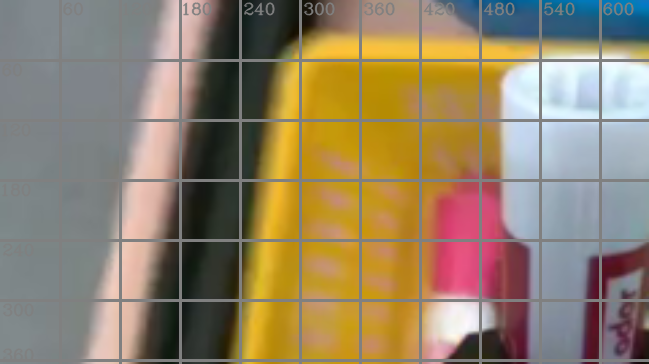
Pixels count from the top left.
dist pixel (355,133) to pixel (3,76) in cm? Approximately 134cm.
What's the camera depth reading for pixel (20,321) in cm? Approximately 127cm.
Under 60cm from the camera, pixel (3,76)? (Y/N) N.
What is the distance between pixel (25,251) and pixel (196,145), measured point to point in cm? Approximately 117cm.
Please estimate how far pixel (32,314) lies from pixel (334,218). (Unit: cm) Approximately 120cm.
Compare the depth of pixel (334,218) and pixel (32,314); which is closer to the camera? Pixel (334,218).
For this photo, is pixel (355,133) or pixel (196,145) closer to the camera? Pixel (355,133).
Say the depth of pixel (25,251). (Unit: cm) Approximately 130cm.
